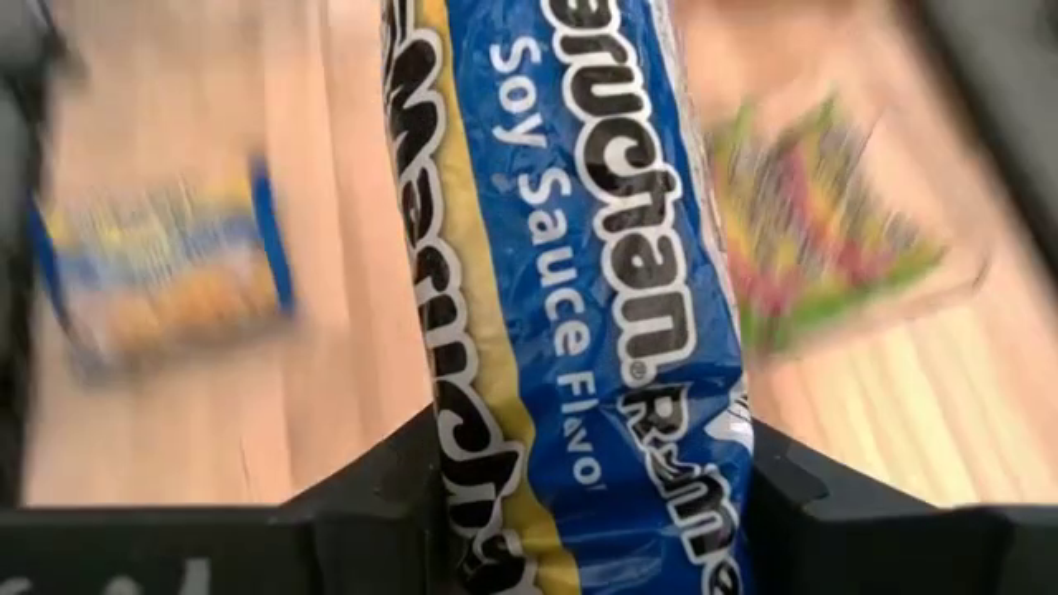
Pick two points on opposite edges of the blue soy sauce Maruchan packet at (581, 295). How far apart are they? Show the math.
True span ≈ 3.7 cm
Opposite edges: (421, 320), (723, 273)
Span in pixels = √((723 − 421)² + (320 − 273)²) = 306 px
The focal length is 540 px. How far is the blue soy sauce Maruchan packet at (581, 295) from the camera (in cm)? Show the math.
Distance from the camera = focal length × true span ÷ span in pixels = 540 × 3.7 ÷ 306 = 6.5 cm
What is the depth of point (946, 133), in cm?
46.0
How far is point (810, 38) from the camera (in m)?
0.483
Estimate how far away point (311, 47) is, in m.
0.436
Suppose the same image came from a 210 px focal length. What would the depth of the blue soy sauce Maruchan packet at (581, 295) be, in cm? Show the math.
Distance from the camera = focal length × true span ÷ span in pixels = 210 × 3.7 ÷ 306 = 2.5 cm
